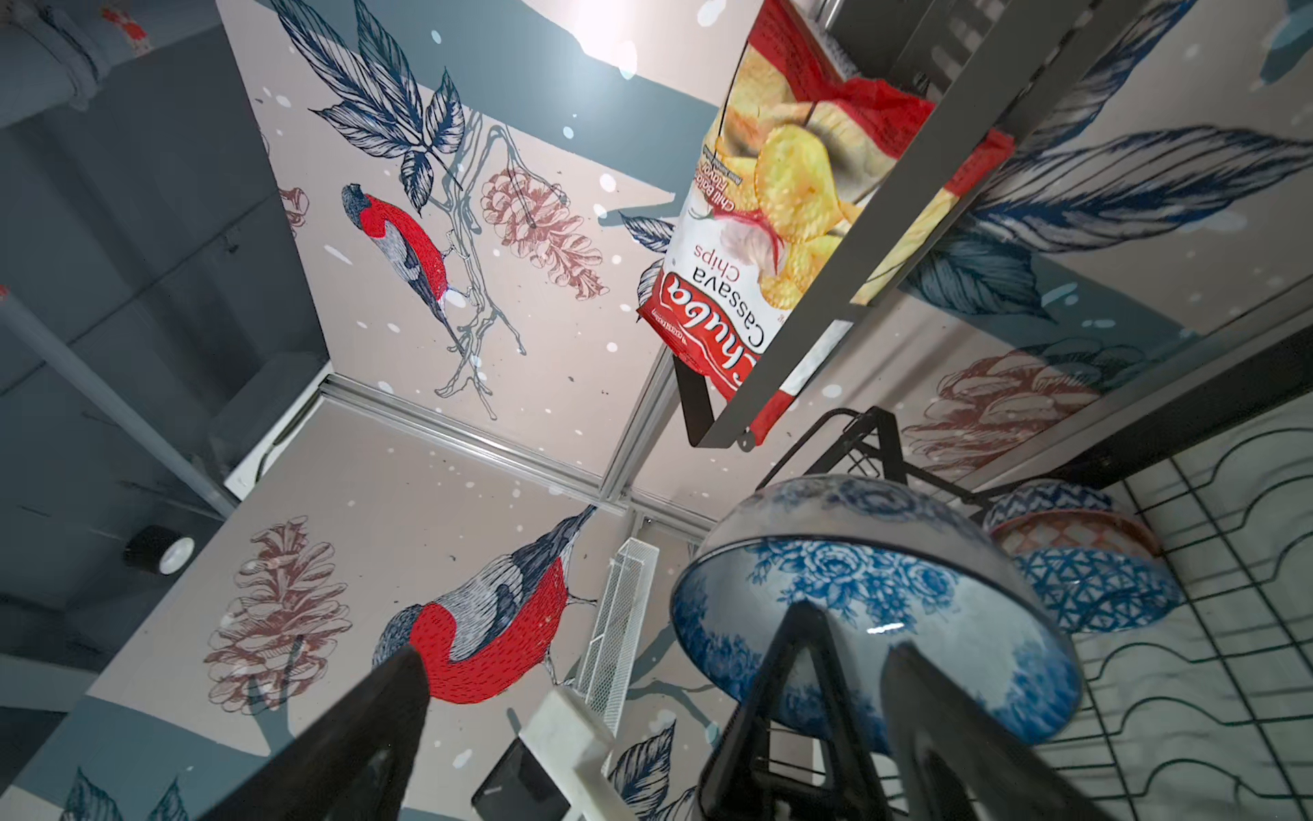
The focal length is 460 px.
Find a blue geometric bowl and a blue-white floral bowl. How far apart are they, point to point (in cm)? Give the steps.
Blue geometric bowl: at (1095, 590), depth ≈ 34.5 cm
Blue-white floral bowl: at (852, 568), depth ≈ 19.3 cm
Gap across the image ≈ 25.7 cm
Depth gap = 34.5 - 19.3 = 15.2 cm
Straight-line distance = sqrt(gap across the image^2 + depth gap^2) = sqrt(25.7^2 + 15.2^2) = 29.9 cm
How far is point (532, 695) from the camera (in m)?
0.686
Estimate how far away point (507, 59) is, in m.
0.411
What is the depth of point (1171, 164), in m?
0.348
